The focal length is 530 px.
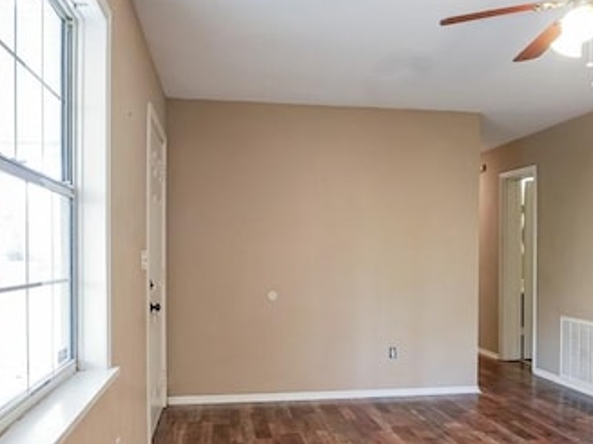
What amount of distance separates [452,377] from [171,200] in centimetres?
289

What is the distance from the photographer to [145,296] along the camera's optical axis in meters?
3.16

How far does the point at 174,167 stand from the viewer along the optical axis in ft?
14.6

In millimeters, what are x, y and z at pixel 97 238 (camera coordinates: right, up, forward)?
(-738, -64, 2026)

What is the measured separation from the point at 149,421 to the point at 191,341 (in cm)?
116

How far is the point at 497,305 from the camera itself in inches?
234

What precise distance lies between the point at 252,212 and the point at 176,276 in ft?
2.68

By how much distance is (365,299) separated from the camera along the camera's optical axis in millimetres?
4619

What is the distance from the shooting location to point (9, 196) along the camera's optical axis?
147 cm

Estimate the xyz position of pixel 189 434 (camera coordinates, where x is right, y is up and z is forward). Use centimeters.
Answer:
(-74, -147, 368)

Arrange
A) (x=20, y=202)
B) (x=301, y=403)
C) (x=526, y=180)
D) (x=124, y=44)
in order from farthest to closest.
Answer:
(x=526, y=180) > (x=301, y=403) > (x=124, y=44) > (x=20, y=202)

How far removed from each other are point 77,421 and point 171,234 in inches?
118

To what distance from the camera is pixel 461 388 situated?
466 cm

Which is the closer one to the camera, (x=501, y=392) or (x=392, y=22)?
(x=392, y=22)

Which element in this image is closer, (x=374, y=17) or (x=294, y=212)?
(x=374, y=17)

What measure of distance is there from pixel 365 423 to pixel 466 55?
2.64m

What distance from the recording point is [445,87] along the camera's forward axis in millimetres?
4054

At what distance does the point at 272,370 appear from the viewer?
4.49 meters

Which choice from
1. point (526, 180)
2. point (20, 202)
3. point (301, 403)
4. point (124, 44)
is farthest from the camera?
point (526, 180)

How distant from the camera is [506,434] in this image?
358 centimetres

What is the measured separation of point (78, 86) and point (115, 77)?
0.86 ft

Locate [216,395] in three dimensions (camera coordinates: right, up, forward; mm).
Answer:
(-656, -1452, 4418)

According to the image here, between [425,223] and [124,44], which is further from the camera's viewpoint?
[425,223]
